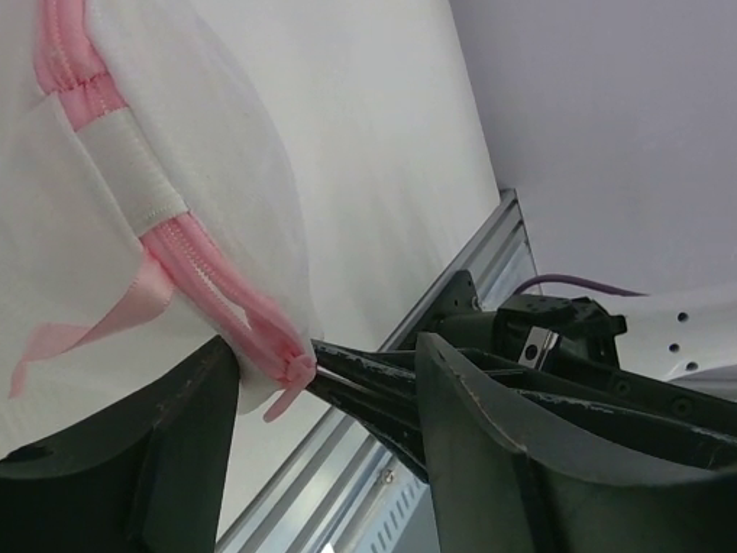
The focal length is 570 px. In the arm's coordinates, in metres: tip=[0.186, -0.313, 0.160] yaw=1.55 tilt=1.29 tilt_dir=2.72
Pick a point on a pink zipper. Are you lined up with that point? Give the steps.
Pink zipper: at (71, 68)
Where the gripper would land, going straight down: (304, 350)
Gap right in the image ~ -0.068 m
Gap up in the image ~ 0.054 m
Image right, in the arm's axes = (cos(yaw), sin(yaw)) = (cos(1.55), sin(1.55)) = (0.021, 1.000)
Image up, in the arm's axes = (-sin(yaw), cos(yaw)) = (-1.000, 0.021)
Move = gap right * image right + gap up * image up = -0.068 * (0.021, 1.000) + 0.054 * (-1.000, 0.021) = (-0.055, -0.067) m
Goal = tip + move = (0.186, -0.313) + (-0.055, -0.067) = (0.131, -0.380) m
Length of the move = sqrt((-0.055)**2 + (-0.067)**2) = 0.087 m
Lined up (within 0.02 m)? 0.087 >= 0.02, so no
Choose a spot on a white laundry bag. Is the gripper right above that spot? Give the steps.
White laundry bag: at (87, 170)
Where the gripper would land, going straight down: (304, 350)
Gap right in the image ~ -0.061 m
Gap up in the image ~ 0.035 m
Image right, in the arm's axes = (cos(yaw), sin(yaw)) = (cos(1.55), sin(1.55)) = (0.021, 1.000)
Image up, in the arm's axes = (-sin(yaw), cos(yaw)) = (-1.000, 0.021)
Move = gap right * image right + gap up * image up = -0.061 * (0.021, 1.000) + 0.035 * (-1.000, 0.021) = (-0.036, -0.060) m
Goal = tip + move = (0.186, -0.313) + (-0.036, -0.060) = (0.150, -0.373) m
Length of the move = sqrt((-0.036)**2 + (-0.060)**2) = 0.070 m
Lined up (within 0.02 m)? 0.070 >= 0.02, so no
